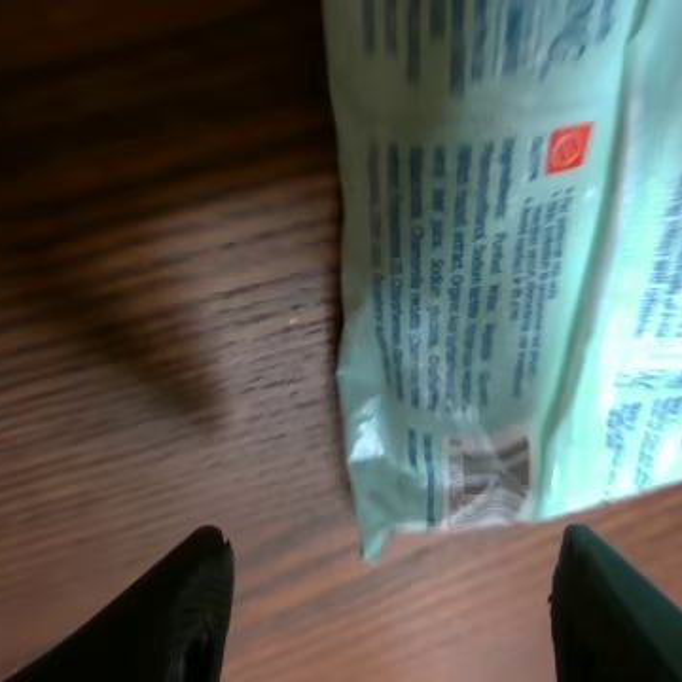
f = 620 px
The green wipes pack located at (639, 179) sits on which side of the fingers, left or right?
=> right
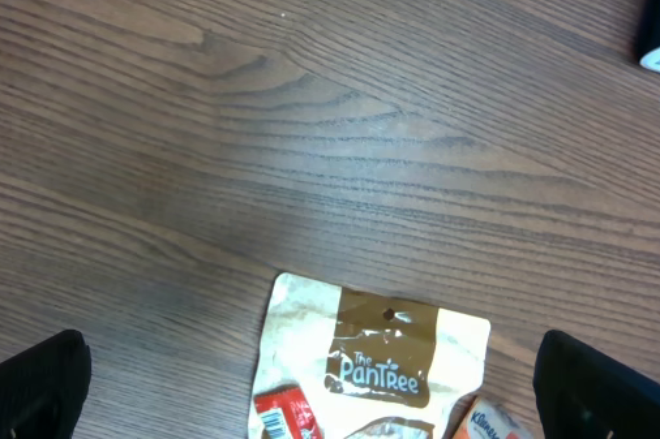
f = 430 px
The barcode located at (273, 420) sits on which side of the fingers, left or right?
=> left
